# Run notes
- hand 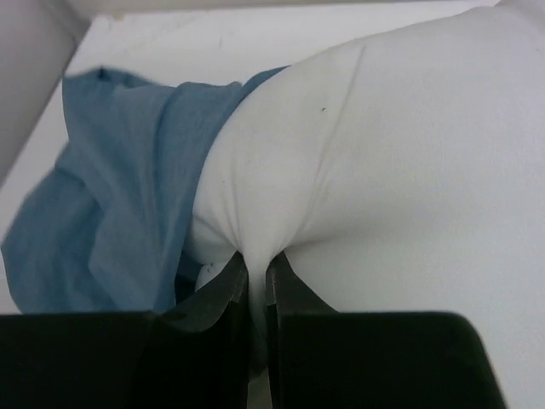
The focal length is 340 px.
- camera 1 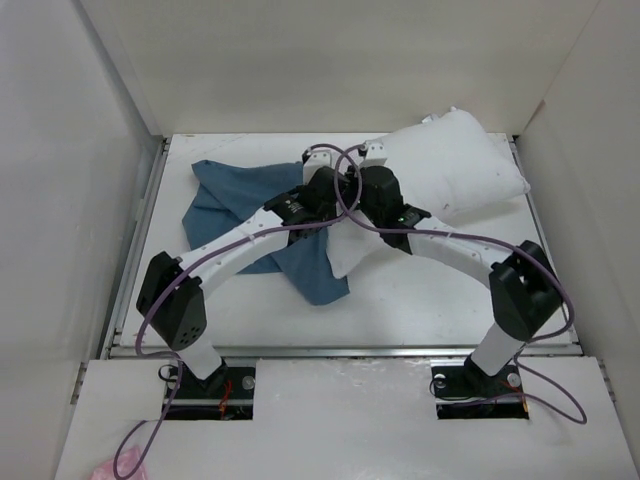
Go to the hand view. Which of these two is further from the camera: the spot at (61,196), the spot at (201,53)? the spot at (201,53)
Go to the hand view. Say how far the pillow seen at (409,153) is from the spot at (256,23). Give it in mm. roughly 353 mm
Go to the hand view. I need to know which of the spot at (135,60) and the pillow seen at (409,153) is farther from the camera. the spot at (135,60)
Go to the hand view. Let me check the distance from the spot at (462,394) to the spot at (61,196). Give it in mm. roughly 465 mm
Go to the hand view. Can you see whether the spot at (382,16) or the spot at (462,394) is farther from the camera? the spot at (382,16)
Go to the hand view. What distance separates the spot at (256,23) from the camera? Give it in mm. roughly 457 mm
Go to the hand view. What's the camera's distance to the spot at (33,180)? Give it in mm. roughly 487 mm
